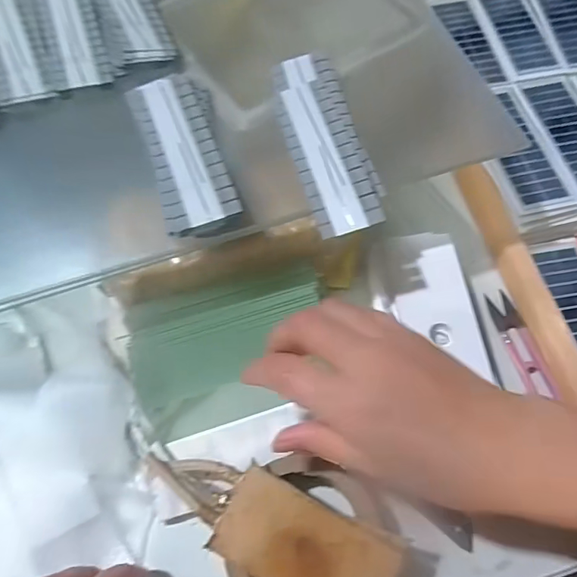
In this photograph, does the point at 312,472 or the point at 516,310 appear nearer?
the point at 312,472

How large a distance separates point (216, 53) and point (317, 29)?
0.286ft

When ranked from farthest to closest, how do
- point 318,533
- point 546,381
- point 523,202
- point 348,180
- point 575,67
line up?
1. point 575,67
2. point 523,202
3. point 546,381
4. point 348,180
5. point 318,533

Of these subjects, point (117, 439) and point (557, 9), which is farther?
point (557, 9)

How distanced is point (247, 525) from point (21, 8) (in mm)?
399

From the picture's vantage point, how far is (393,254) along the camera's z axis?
344 millimetres

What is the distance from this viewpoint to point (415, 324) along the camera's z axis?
324mm

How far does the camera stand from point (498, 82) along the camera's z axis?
444 millimetres

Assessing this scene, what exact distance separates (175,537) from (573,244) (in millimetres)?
384

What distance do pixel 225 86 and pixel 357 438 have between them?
10.42 inches

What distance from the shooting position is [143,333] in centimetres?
31.4

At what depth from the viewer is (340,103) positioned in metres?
0.31

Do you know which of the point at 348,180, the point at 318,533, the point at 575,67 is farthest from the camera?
the point at 575,67

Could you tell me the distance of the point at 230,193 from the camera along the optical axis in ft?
0.92

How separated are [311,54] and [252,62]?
0.05m

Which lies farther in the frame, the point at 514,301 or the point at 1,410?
the point at 514,301

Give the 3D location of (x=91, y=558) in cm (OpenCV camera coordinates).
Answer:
(-12.4, 17.0, 29.1)

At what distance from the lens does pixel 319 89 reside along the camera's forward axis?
319 millimetres

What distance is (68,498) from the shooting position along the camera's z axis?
0.978 feet

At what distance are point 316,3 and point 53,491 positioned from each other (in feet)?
1.38

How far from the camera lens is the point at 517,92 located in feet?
1.43

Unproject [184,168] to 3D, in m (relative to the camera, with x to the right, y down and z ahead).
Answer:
(-0.065, -0.075, 0.289)

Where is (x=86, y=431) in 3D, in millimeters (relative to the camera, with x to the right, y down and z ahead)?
(-135, 96, 311)
